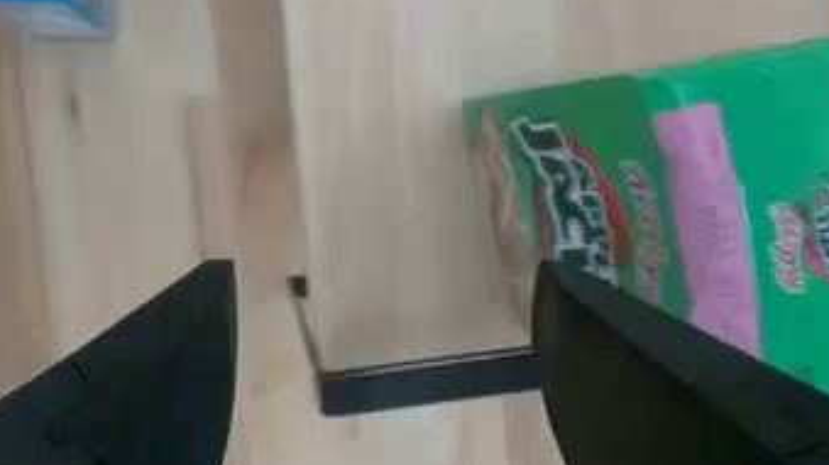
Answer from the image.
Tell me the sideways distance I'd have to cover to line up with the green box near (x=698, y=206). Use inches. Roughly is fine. 2 to the right
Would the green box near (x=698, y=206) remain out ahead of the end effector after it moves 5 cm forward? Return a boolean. false
